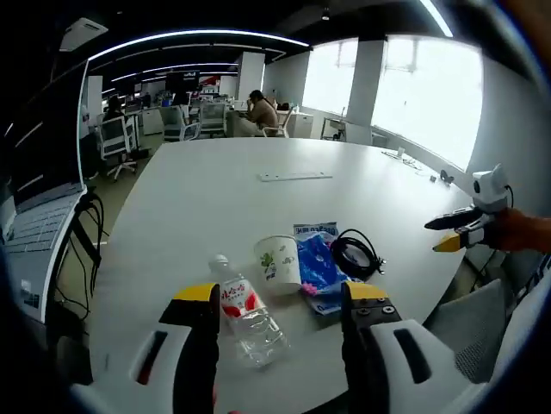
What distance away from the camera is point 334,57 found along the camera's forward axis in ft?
9.568

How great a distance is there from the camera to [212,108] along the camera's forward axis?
251.3 cm

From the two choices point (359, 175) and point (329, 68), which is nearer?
point (359, 175)

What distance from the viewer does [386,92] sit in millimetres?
2162

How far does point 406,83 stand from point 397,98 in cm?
33.7

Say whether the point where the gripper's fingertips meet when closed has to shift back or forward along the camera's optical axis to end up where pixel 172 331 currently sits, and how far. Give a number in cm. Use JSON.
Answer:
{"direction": "back", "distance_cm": 7.3}

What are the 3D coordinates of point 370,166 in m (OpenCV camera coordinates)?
(0.509, -0.224, 0.926)

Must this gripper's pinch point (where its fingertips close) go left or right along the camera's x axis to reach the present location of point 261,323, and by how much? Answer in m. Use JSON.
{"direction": "left", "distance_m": 0.020}

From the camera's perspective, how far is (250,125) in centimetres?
241.0

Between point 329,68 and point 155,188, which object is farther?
point 329,68

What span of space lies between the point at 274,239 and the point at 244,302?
0.363 feet

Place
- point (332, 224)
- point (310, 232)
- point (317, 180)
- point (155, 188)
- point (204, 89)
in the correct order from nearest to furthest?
point (310, 232), point (332, 224), point (155, 188), point (317, 180), point (204, 89)

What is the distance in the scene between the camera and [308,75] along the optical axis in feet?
12.425

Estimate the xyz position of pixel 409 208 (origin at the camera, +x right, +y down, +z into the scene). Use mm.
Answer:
(490, 11, 567)

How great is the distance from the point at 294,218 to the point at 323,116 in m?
3.899

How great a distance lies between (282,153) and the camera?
0.860 m

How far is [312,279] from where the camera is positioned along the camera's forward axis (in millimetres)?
275

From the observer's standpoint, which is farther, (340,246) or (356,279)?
(340,246)

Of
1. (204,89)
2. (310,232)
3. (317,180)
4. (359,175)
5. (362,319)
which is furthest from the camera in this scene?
(204,89)

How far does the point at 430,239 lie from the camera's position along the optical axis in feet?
1.370

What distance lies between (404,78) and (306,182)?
2.863m

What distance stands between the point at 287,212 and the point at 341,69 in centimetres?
399.0

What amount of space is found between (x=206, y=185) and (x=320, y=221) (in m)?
0.351

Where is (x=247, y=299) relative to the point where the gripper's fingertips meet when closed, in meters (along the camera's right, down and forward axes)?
(-0.038, 0.063, 0.071)

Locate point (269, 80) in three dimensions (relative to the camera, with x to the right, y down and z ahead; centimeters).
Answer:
(-40.2, -451.0, 544.3)

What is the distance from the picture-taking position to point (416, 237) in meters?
0.421

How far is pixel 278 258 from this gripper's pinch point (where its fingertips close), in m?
0.133
